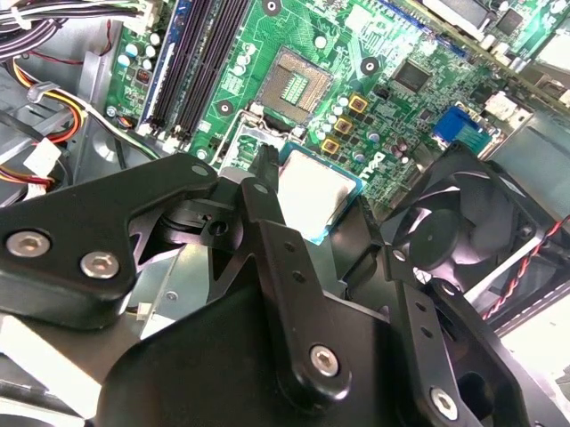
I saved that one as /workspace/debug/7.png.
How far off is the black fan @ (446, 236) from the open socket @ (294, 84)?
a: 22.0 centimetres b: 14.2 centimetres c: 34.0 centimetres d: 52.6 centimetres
b
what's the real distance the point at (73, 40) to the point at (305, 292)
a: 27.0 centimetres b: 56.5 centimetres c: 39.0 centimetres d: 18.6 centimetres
a
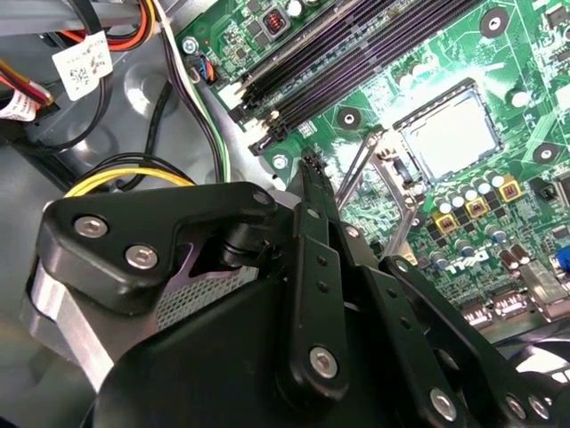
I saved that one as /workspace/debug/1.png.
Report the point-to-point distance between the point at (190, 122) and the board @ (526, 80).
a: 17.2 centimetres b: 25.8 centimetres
a
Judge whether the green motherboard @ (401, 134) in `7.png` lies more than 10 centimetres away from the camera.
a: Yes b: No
a
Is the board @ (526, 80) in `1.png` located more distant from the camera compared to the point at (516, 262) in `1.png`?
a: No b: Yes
a
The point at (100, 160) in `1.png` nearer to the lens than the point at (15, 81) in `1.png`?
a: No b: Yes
a
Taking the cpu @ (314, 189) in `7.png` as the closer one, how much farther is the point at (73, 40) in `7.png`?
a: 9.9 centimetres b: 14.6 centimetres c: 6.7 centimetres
a
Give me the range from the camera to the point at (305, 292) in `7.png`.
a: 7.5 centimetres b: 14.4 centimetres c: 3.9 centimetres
a
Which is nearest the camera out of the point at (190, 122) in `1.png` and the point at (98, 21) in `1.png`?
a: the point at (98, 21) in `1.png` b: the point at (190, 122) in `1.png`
a
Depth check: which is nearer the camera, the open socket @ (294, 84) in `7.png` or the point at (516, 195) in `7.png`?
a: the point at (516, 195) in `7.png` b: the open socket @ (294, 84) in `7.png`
a
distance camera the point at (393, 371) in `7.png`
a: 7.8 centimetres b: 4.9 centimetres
a
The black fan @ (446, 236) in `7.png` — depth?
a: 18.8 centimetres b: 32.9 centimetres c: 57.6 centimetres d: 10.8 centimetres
a
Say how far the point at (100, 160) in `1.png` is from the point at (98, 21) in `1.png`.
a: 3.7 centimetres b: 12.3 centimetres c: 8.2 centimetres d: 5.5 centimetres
b
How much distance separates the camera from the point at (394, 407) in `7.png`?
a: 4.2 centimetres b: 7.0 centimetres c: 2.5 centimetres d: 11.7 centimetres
b
